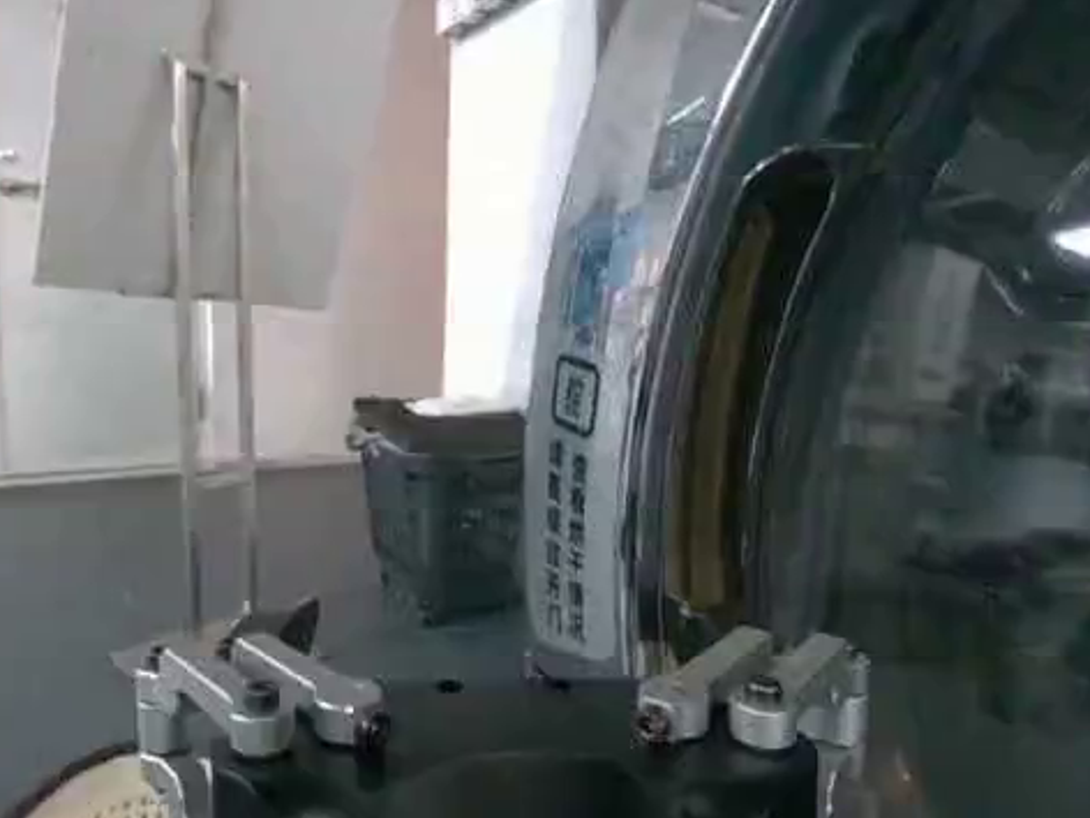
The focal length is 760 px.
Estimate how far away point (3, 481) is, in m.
2.79
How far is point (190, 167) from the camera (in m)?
1.27
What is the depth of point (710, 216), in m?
0.17
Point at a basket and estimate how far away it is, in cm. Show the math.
Location: (442, 460)
Edges: (436, 417), (436, 625)
Size in pixels = 625 - 417 = 208 px
Physical size ≈ 43.0 cm
Distance from the camera = focal length * physical size / size in pixels = 760 * 43.0 / 208 = 157.1 cm
